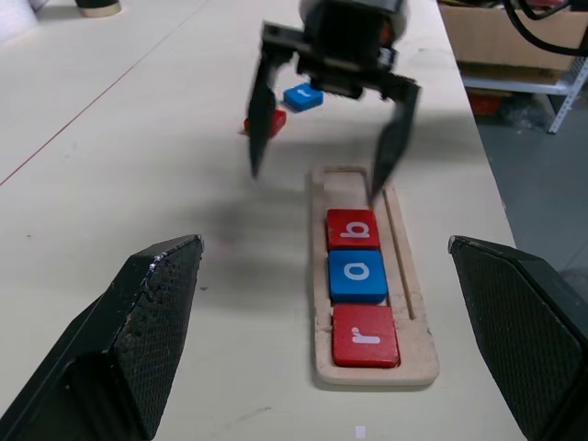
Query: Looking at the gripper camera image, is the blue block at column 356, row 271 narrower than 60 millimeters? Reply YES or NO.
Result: YES
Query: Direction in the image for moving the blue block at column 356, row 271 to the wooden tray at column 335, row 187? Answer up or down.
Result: Up
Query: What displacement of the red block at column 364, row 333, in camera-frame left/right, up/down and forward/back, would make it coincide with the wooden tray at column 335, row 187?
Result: Left 4 millimeters, up 80 millimeters, forward 88 millimeters
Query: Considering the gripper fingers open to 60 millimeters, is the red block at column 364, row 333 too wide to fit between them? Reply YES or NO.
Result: NO
